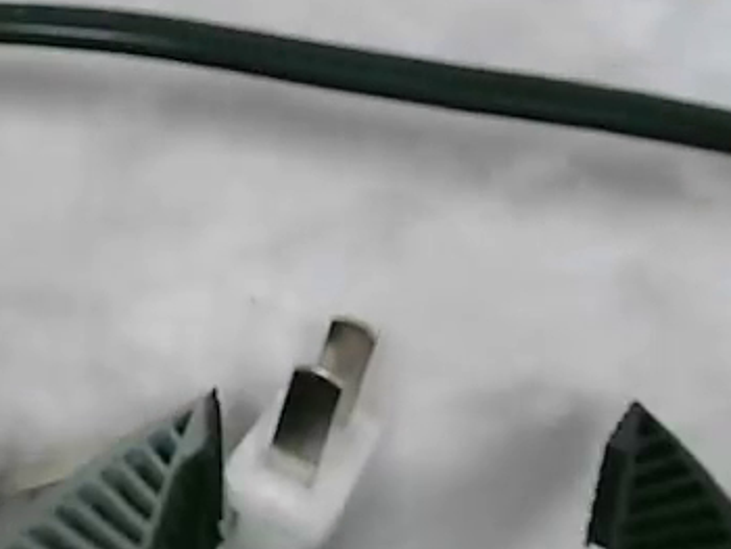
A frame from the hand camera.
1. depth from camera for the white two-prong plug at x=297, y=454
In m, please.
0.120 metres
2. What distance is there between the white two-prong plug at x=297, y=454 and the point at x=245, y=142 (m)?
0.040 metres
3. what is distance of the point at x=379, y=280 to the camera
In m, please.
0.122 metres
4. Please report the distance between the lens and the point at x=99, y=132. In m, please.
0.110 metres
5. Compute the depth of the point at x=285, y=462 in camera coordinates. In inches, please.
4.7 inches
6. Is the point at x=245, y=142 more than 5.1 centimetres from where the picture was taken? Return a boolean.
true
